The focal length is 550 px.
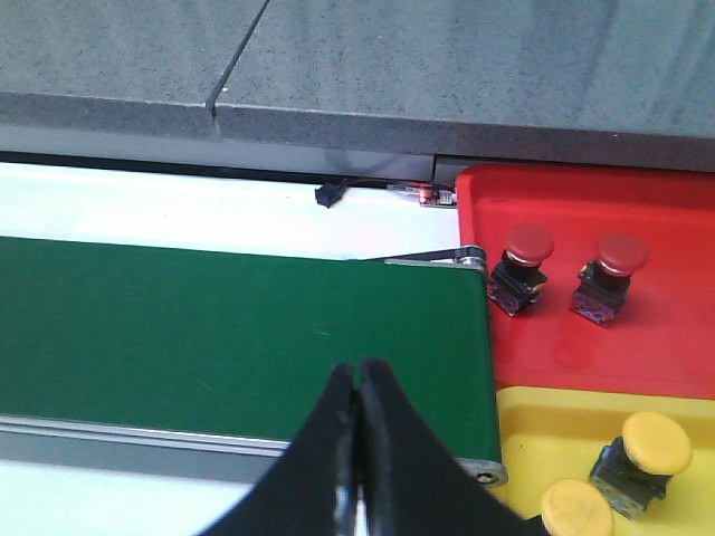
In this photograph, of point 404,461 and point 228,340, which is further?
point 228,340

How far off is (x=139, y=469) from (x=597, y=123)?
1.574ft

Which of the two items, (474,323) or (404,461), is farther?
(474,323)

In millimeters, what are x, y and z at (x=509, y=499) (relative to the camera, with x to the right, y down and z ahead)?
(104, 164, 371)

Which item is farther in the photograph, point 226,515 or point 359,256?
point 359,256

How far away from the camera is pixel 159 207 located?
57.7 centimetres

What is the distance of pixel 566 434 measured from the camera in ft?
1.301

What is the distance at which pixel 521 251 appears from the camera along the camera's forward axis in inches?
16.70

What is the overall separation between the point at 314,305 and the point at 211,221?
21.3 cm

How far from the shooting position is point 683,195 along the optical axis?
554 millimetres

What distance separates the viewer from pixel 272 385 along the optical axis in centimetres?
35.4

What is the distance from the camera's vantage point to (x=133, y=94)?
0.543 meters

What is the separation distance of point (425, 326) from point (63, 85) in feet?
1.434

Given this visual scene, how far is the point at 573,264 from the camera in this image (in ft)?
1.690

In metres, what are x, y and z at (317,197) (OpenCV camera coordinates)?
(-0.038, -0.061, 0.576)

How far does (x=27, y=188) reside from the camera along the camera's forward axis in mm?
598

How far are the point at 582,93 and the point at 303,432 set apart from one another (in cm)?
55.2

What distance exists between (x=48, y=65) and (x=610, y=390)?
612mm

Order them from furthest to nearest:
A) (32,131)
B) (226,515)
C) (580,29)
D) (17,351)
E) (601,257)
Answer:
1. (580,29)
2. (32,131)
3. (601,257)
4. (17,351)
5. (226,515)

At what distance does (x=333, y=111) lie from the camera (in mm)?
524

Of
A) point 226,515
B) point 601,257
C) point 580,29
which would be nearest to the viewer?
point 226,515

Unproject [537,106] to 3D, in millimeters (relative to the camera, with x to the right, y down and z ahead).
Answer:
(177, -143, 532)

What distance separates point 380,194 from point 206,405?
316 millimetres
